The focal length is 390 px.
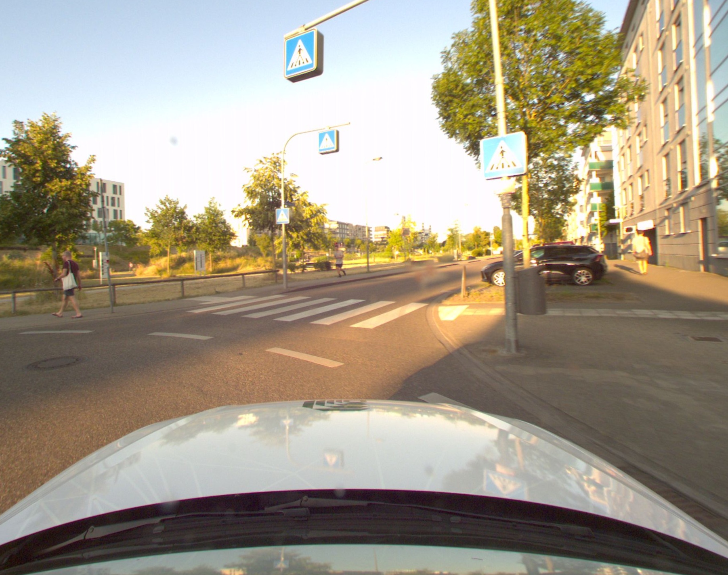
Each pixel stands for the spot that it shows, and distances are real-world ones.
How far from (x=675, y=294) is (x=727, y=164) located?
8.35 m

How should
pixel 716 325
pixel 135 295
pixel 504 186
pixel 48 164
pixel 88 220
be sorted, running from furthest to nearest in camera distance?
pixel 504 186 → pixel 135 295 → pixel 88 220 → pixel 48 164 → pixel 716 325

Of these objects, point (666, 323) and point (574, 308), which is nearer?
point (666, 323)

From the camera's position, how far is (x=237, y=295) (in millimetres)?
13830

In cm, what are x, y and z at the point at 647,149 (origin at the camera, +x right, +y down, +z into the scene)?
(1756, -863, 2559)

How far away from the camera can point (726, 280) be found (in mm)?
13987

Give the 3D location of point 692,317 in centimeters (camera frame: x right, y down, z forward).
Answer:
(589, 49, 780)

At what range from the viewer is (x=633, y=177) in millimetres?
30468

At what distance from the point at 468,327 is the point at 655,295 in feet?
20.5

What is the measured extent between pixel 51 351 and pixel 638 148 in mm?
34372

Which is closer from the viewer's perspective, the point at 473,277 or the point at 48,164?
the point at 48,164

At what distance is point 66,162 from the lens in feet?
42.1

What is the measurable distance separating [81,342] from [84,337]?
0.40 m

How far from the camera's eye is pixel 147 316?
9.58 m

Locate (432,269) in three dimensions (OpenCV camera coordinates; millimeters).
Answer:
(5129, -1507, 31299)

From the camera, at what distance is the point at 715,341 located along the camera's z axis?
20.3ft

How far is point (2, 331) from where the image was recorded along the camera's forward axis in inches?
324

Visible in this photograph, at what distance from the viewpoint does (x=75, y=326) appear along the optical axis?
28.1ft

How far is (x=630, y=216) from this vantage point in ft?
108

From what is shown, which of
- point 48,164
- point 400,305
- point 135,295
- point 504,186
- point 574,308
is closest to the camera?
point 574,308

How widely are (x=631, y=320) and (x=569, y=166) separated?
65.3 feet

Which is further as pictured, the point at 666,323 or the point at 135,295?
the point at 135,295

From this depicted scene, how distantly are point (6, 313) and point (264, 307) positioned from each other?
7567mm
